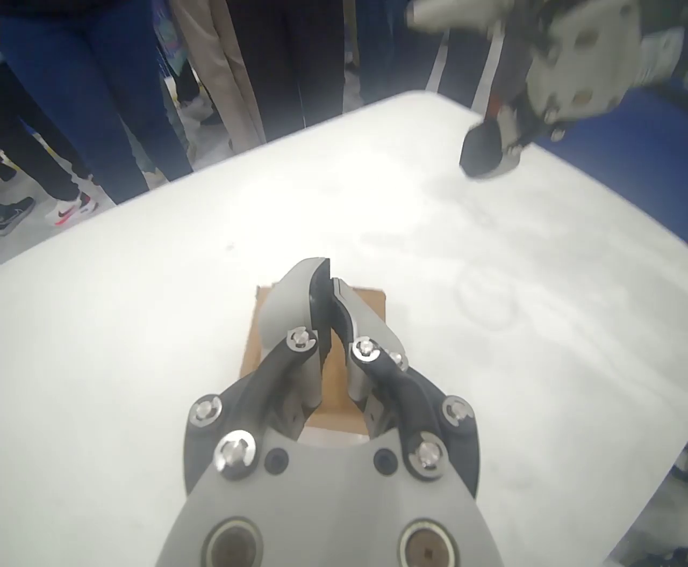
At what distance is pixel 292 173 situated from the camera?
385 mm

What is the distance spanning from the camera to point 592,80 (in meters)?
0.134

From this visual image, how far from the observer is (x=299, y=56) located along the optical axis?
821mm

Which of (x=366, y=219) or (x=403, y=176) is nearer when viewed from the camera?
(x=366, y=219)

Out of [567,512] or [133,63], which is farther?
[133,63]

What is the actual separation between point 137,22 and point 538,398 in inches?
46.12

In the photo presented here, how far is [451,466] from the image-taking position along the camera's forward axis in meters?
0.058

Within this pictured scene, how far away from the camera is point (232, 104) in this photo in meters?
1.253

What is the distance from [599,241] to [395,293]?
0.835ft

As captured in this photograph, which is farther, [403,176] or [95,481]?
[403,176]

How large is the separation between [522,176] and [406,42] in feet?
3.780

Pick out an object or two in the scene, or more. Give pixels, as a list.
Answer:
- carton [371, 301]

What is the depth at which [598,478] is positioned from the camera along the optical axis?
172mm

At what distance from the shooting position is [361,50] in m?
1.287

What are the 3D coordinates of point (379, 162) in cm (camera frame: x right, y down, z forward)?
(6.9, -18.2, 38.6)

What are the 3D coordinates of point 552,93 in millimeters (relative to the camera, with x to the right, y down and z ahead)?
(138, -120, 149)

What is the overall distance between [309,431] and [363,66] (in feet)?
5.749

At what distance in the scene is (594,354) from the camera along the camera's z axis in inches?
8.62
